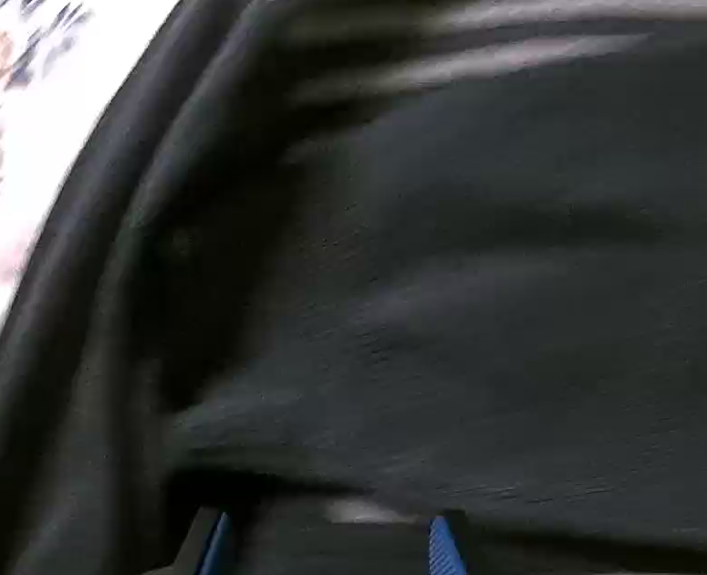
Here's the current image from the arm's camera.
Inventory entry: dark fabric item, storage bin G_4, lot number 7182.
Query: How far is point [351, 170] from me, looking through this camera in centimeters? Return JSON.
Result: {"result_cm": 17.2}
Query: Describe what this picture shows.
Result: A blurry close-up shows dark, rumpled fabric filling most of the view, with a pale patterned surface at the upper left and blue-padded gripper tips at the bottom.
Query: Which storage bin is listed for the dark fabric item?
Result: The listed storage bin is G_4.
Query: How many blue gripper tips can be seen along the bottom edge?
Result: There are two blue gripper tips.
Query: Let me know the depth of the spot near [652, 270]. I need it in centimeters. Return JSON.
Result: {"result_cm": 13.6}
